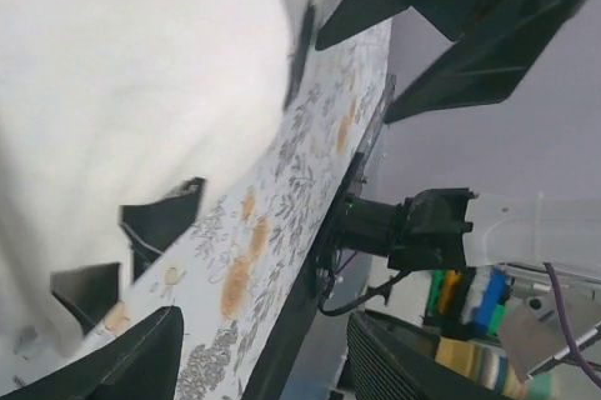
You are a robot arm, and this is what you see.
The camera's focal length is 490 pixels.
[request] How far forward of the tool tip is the white cloth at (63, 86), along the tool axis in millimeters? Leave out the unit.
[reply] 20
[request] Find the left/right offset of the white cloth relative to the tips of the gripper. In millimeters, please. Leave out the unit. Positive means left.
[reply] 45
